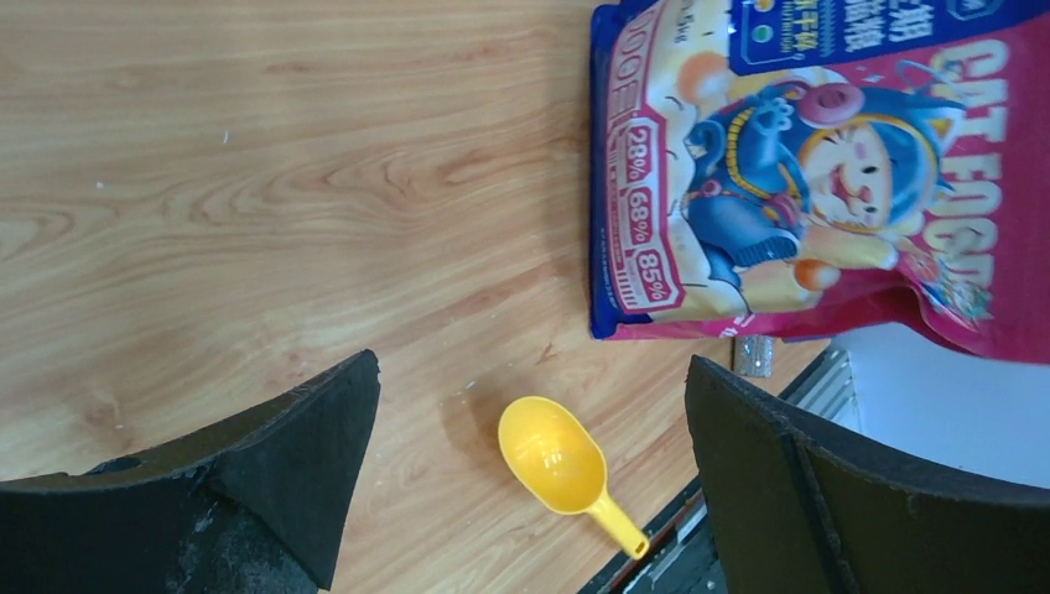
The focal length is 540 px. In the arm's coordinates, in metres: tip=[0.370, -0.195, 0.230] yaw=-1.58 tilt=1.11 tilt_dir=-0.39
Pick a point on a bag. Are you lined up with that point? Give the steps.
Bag: at (821, 129)
Where the gripper would land if lowered vertically: (309, 355)
Gap right in the picture ~ 0.256 m
Gap up in the picture ~ 0.148 m
Picture right, in the arm's axes = (cos(yaw), sin(yaw)) = (cos(-1.58), sin(-1.58)) = (-0.009, -1.000)
Picture up, in the arm's axes = (-sin(yaw), cos(yaw)) = (1.000, -0.009)
Move = gap right * picture right + gap up * picture up = 0.256 * (-0.009, -1.000) + 0.148 * (1.000, -0.009) = (0.146, -0.257) m
Target = tip + move = (0.370, -0.195) + (0.146, -0.257) = (0.516, -0.452) m
Distance to move = sqrt(0.146**2 + (-0.257)**2) = 0.296 m
Lined up (within 0.02 m)? 0.296 >= 0.02, so no
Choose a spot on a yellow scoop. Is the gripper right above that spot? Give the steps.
Yellow scoop: at (552, 454)
Where the gripper would land if lowered vertically: (309, 355)
Gap right in the picture ~ 0.179 m
Gap up in the picture ~ -0.075 m
Picture right, in the arm's axes = (cos(yaw), sin(yaw)) = (cos(-1.58), sin(-1.58)) = (-0.009, -1.000)
Picture up, in the arm's axes = (-sin(yaw), cos(yaw)) = (1.000, -0.009)
Move = gap right * picture right + gap up * picture up = 0.179 * (-0.009, -1.000) + (-0.075) * (1.000, -0.009) = (-0.077, -0.178) m
Target = tip + move = (0.370, -0.195) + (-0.077, -0.178) = (0.293, -0.373) m
Distance to move = sqrt((-0.077)**2 + (-0.178)**2) = 0.194 m
Lined up (within 0.02 m)? 0.194 >= 0.02, so no
